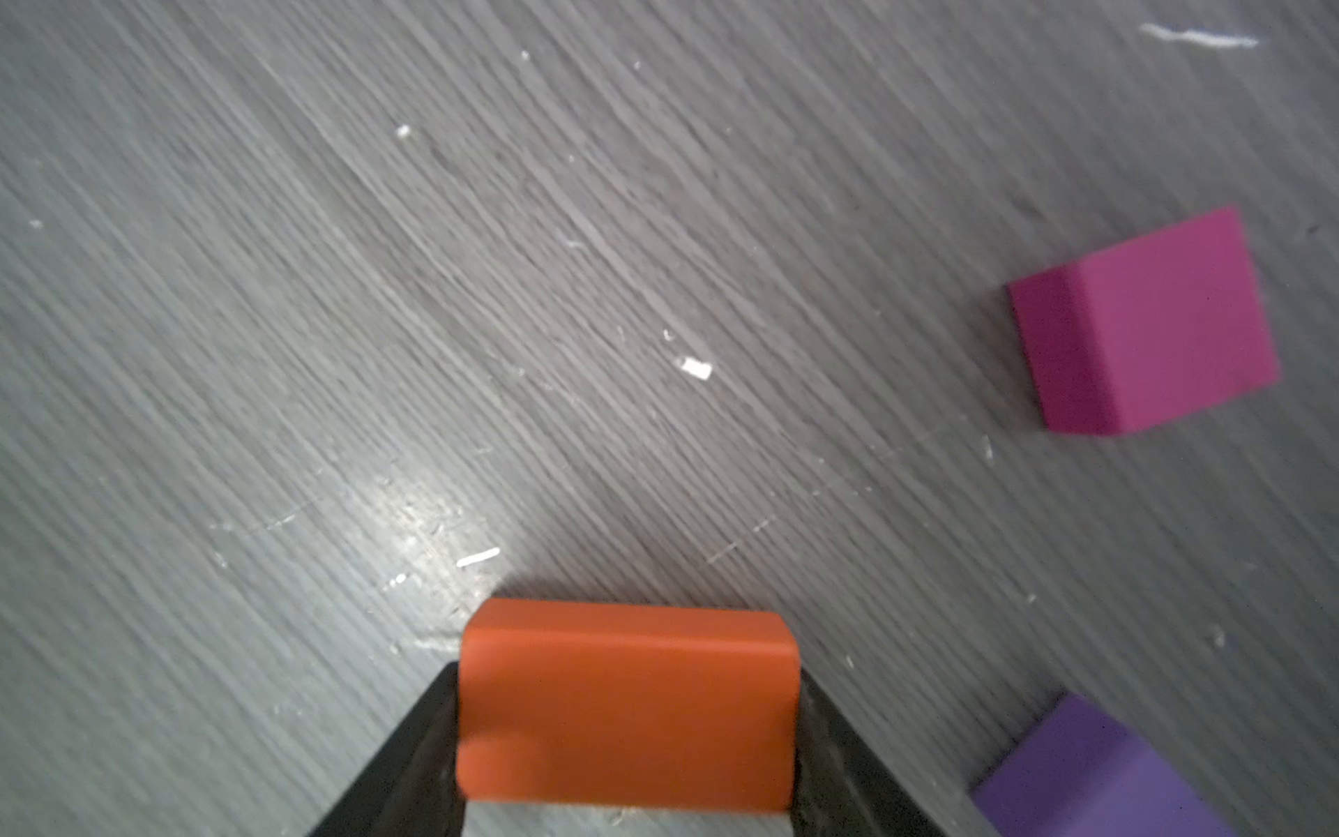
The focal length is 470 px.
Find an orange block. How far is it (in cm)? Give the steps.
Location: (621, 704)
Edges: (459, 698), (796, 713)
Apparent size = sqrt((796 - 459)^2 + (713 - 698)^2) = 337 px
Actual size ≈ 5.8 cm
Depth = focal length * actual size / apparent size = 470 * 5.8 / 337 = 8.1 cm
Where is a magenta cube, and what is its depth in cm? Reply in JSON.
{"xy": [1141, 323], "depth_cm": 7.6}
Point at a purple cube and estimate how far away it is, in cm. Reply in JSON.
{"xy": [1085, 780], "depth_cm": 8.4}
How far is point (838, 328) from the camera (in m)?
0.092
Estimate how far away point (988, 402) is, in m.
0.092
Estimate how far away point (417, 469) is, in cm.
9.4
